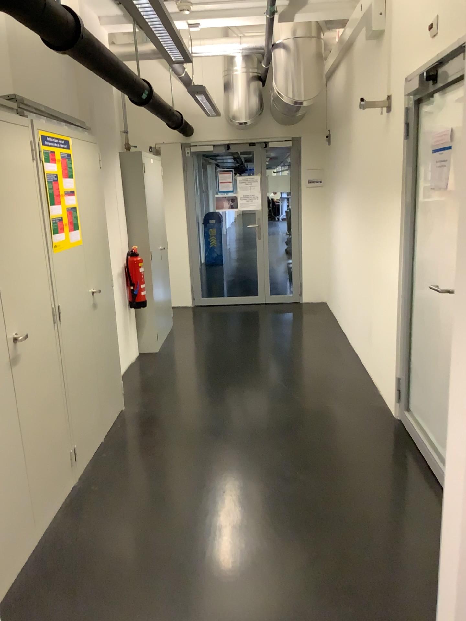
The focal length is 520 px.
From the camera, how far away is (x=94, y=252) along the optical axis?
3.32m

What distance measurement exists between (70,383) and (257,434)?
4.01 ft

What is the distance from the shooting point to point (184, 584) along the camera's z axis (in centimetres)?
206

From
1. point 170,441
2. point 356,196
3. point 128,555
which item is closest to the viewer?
point 128,555

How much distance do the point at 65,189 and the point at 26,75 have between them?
0.98 m

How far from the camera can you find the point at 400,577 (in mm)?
2053

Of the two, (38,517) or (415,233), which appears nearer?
(38,517)

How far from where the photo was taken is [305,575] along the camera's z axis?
2088 mm

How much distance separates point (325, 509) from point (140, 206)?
3310 millimetres

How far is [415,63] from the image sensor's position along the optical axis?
2641 millimetres

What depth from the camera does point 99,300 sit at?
3.41m

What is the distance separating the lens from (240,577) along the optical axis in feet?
6.84

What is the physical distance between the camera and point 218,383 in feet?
13.8

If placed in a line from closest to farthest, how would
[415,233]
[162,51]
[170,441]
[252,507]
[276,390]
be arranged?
[252,507]
[162,51]
[415,233]
[170,441]
[276,390]

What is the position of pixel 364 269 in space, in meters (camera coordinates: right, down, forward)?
(1.09, -0.28, 4.26)

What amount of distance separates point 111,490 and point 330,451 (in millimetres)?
1262

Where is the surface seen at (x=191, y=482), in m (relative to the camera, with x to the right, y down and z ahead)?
(-0.22, 0.96, 2.78)

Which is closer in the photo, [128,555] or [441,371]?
[128,555]

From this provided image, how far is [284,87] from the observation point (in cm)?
473

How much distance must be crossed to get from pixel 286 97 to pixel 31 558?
4.16 meters

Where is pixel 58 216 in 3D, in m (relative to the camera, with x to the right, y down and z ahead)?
(-0.91, -0.46, 2.70)

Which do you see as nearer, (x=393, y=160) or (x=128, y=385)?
(x=393, y=160)

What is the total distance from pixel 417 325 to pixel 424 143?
3.39 feet
